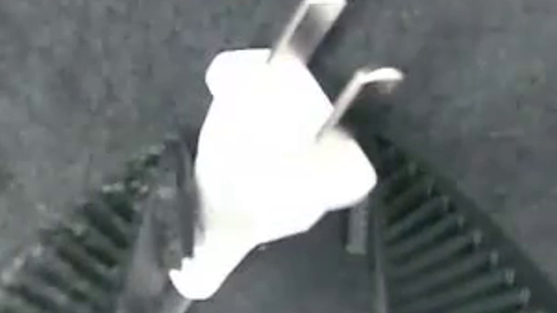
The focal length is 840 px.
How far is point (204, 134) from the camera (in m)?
0.118
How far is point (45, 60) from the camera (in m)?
0.115
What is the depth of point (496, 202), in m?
0.128
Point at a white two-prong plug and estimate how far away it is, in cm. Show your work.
Position in the image: (252, 130)
Opposite edges: (208, 70), (311, 225)
Apparent size = sqrt((311 - 208)^2 + (225 - 70)^2) = 186 px
Actual size ≈ 2.6 cm
Depth = focal length * actual size / apparent size = 840 * 2.6 / 186 = 11.7 cm
